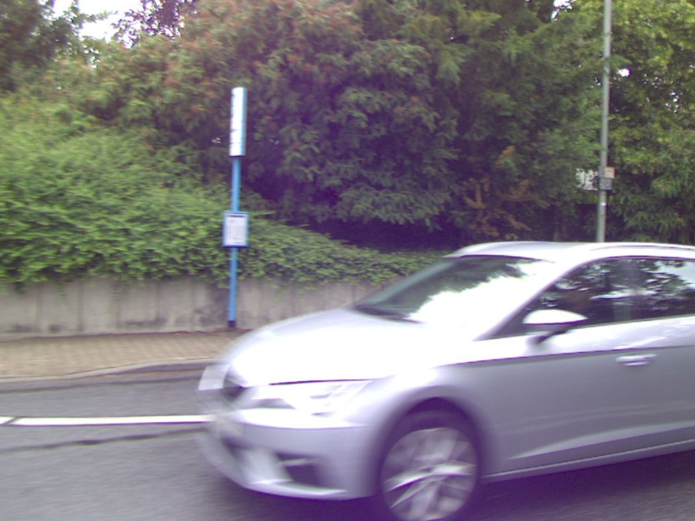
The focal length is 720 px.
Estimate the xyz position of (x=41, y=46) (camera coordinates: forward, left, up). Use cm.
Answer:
(1351, 591, 397)

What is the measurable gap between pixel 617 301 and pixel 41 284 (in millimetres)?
7225

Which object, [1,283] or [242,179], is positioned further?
[242,179]

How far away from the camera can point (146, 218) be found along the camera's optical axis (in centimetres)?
960

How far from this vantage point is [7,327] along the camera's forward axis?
29.3 ft

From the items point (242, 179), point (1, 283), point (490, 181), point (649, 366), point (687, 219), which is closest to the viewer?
point (649, 366)

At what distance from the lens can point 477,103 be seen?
37.2 ft

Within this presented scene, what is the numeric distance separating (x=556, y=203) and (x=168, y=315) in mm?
8655

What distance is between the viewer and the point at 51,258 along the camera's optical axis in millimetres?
8950

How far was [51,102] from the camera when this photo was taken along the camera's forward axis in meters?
10.6

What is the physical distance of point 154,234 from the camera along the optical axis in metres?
9.46

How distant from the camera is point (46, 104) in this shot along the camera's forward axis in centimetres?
1041

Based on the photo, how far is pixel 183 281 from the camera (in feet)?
32.5

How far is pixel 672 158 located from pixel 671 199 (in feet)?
2.56

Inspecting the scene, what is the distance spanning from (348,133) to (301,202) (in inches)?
51.9

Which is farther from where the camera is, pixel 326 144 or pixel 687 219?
pixel 687 219

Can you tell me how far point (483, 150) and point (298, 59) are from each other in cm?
381

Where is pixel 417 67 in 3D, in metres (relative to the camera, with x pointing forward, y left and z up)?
(11.12, -1.09, 2.91)

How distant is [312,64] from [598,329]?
6.81 meters

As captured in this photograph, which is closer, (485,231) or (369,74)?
(369,74)

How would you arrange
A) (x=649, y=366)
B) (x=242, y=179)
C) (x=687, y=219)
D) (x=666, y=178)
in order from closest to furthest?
(x=649, y=366), (x=242, y=179), (x=666, y=178), (x=687, y=219)

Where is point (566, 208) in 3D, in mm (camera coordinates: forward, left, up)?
(14879, -4523, 1045)

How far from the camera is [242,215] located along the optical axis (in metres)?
10.0
